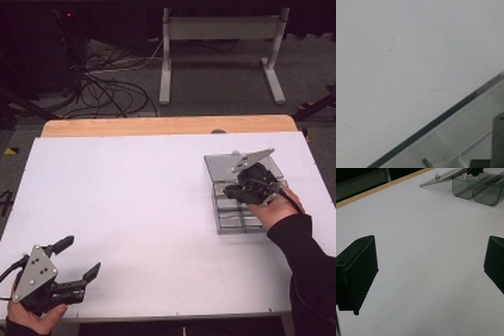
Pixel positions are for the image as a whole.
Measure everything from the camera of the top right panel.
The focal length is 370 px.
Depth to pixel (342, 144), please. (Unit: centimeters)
16.9 cm
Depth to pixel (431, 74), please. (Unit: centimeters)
17.8 cm
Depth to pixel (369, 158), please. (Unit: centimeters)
16.4 cm
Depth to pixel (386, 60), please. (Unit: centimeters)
18.4 cm
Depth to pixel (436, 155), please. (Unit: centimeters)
13.9 cm
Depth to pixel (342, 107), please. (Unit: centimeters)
17.7 cm
